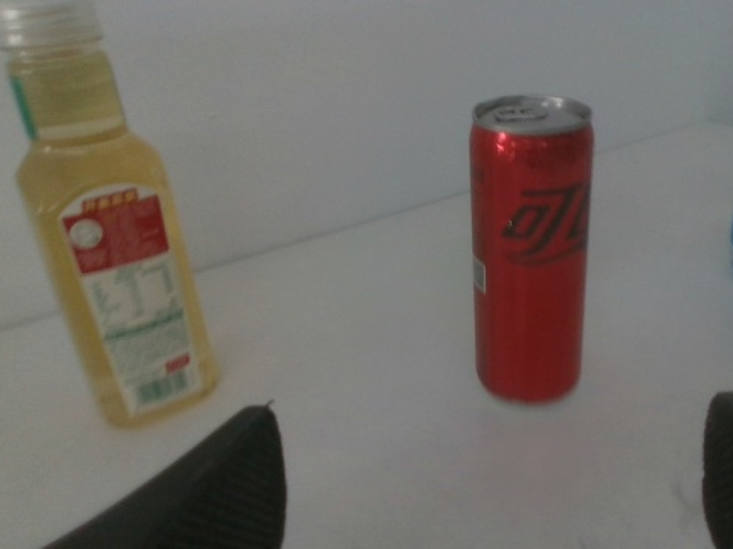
Side offset from my fingertips to the yellow bottle seen at x=110, y=229? Answer: Left by 15.9 cm
Approach-axis distance from fingertips to the yellow bottle seen at x=110, y=229, please. Answer: 18.9 cm
